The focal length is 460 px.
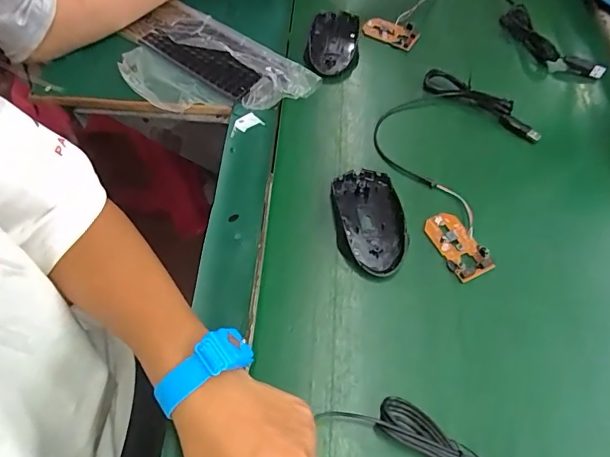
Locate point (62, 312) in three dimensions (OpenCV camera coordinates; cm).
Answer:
(-19.4, 6.7, 36.0)

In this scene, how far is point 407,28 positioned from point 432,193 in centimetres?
25.1

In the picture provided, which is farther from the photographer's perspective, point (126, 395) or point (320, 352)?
point (126, 395)

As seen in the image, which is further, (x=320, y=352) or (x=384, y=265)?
(x=384, y=265)

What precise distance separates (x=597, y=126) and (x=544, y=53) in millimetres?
115

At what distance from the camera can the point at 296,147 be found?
50.8 centimetres

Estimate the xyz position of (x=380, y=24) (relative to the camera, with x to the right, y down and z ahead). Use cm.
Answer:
(9.6, -26.4, 59.8)

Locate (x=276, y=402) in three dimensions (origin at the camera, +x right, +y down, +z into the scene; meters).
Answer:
(-0.019, 0.116, 0.310)

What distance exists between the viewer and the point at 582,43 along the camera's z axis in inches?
25.21

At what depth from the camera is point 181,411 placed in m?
0.294

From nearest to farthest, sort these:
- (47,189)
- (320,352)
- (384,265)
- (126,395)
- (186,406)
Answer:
(186,406) → (47,189) → (320,352) → (384,265) → (126,395)

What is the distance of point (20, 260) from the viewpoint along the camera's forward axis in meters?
0.313

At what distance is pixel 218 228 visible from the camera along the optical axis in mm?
446

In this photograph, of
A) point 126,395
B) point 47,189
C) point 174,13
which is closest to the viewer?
point 47,189

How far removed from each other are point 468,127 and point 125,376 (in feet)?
1.588

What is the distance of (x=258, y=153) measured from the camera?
0.498 meters

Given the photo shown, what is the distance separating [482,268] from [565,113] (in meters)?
0.253

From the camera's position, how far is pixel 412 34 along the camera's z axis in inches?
23.24

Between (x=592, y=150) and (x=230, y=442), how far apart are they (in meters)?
0.480

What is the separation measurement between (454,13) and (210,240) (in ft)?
1.490

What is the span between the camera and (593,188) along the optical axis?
49.1cm

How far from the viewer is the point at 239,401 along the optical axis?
0.297m

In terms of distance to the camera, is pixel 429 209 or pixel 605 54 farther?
pixel 605 54
